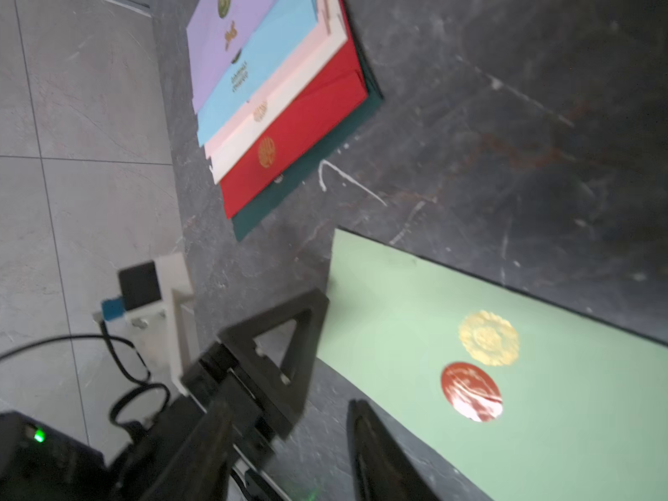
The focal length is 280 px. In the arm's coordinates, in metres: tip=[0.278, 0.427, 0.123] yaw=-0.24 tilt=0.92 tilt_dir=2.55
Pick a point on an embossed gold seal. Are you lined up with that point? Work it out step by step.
Embossed gold seal: at (489, 338)
Where the gripper would land if lowered straight down: (443, 322)
Error right in the picture ≈ 0.023 m
Error up in the picture ≈ -0.001 m
Picture right, in the arm's axes = (cos(yaw), sin(yaw)) = (cos(-0.24), sin(-0.24)) = (0.971, -0.238)
Picture up, in the arm's axes = (-sin(yaw), cos(yaw)) = (0.238, 0.971)
Move = error right × picture right + error up × picture up = 0.023 × (0.971, -0.238) + (-0.001) × (0.238, 0.971) = (0.022, -0.006) m
Target = tip + move = (0.278, 0.427) + (0.022, -0.006) = (0.300, 0.421) m
Distance to move = √(0.022² + (-0.006)²) = 0.023 m
Lined up (within 0.02 m)? 0.023 ≥ 0.02, so no
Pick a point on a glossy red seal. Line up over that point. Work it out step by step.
Glossy red seal: at (471, 392)
Where the gripper would land if lowered straight down: (443, 322)
Error right in the picture ≈ 0.018 m
Error up in the picture ≈ -0.034 m
Picture right, in the arm's axes = (cos(yaw), sin(yaw)) = (cos(-0.24), sin(-0.24)) = (0.971, -0.238)
Picture up, in the arm's axes = (-sin(yaw), cos(yaw)) = (0.238, 0.971)
Move = error right × picture right + error up × picture up = 0.018 × (0.971, -0.238) + (-0.034) × (0.238, 0.971) = (0.009, -0.037) m
Target = tip + move = (0.278, 0.427) + (0.009, -0.037) = (0.287, 0.390) m
Distance to move = √(0.009² + (-0.037)²) = 0.038 m
Lined up already (within 0.02 m)? 0.038 ≥ 0.02, so no
